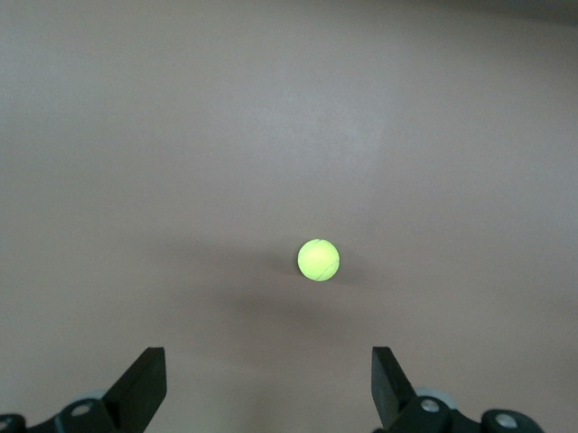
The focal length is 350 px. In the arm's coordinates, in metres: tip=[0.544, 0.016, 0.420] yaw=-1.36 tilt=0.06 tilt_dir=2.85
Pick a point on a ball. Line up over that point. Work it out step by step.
Ball: pixel (318, 260)
Going straight down, the gripper lands at: (293, 221)
Gap right in the image ≈ 0.039 m
Gap up in the image ≈ -0.053 m
Image right, in the arm's axes = (cos(yaw), sin(yaw)) = (cos(-1.36), sin(-1.36)) = (0.209, -0.978)
Image up, in the arm's axes = (-sin(yaw), cos(yaw)) = (0.978, 0.209)
Move = gap right × image right + gap up × image up = 0.039 × (0.209, -0.978) + (-0.053) × (0.978, 0.209) = (-0.044, -0.049) m
New position = tip + move = (0.544, 0.016) + (-0.044, -0.049) = (0.500, -0.033) m
Length of the move = √((-0.044)² + (-0.049)²) = 0.066 m
Lined up before the move (within 0.02 m)? 0.066 ≥ 0.02, so no
